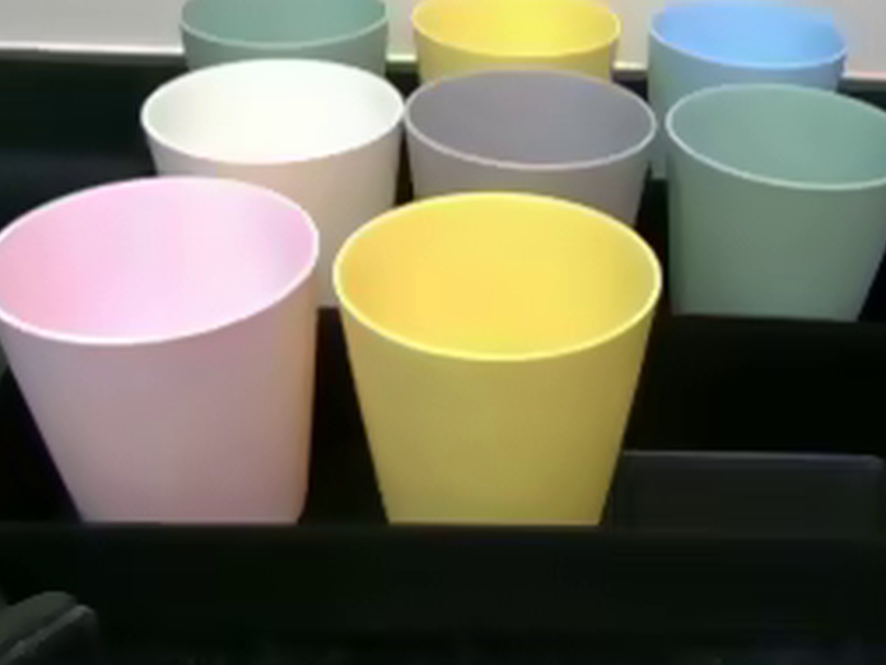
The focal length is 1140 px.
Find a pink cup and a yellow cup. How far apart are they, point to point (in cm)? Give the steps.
Pink cup: at (145, 281), depth ≈ 29.0 cm
Yellow cup: at (495, 281), depth ≈ 29.4 cm
Offset in the image plane ≈ 8.9 cm
Depth offset = 29.4 − 29.0 = 0.4 cm
Distance = √(offset in the image plane² + depth offset²) = √(8.9² + 0.4²) = 8.9 cm
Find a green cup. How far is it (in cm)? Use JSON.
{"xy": [768, 183], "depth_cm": 32.6}
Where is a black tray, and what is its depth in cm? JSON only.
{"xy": [824, 498], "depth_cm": 34.0}
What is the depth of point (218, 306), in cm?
29.6
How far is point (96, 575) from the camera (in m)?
0.262
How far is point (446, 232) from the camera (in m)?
0.287
